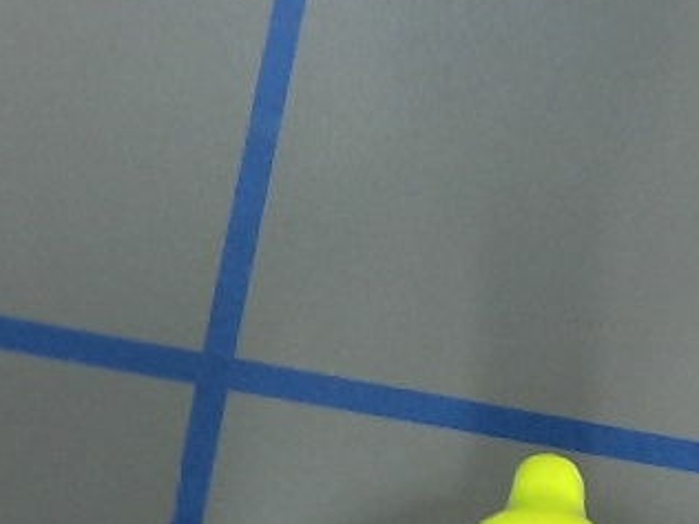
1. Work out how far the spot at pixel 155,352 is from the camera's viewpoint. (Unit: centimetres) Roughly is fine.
33
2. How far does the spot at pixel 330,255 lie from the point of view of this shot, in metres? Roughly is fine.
0.33
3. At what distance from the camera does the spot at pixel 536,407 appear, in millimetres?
323
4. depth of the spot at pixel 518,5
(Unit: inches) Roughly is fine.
13
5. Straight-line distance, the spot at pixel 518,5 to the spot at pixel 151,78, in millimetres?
122
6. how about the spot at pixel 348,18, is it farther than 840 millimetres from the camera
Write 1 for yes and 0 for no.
0
